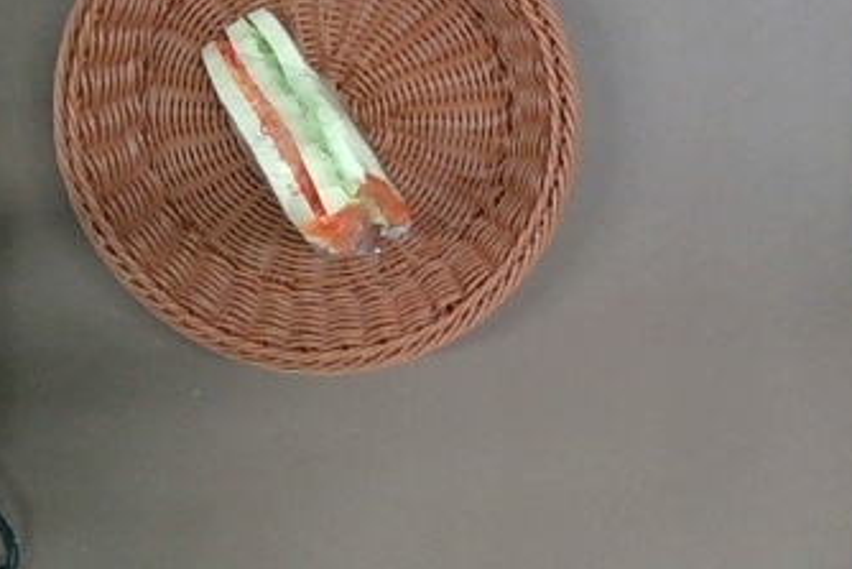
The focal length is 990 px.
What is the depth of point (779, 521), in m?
0.676
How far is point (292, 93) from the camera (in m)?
0.526
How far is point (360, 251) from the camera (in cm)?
58.7
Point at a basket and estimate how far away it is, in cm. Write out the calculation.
Pixel: (411, 3)
Edges: (57, 112), (577, 112)
Size in the image = 577 − 57 = 520 px
Physical size ≈ 28.9 cm
Depth = focal length × physical size ÷ size in the image = 990 × 28.9 ÷ 520 = 55.0 cm
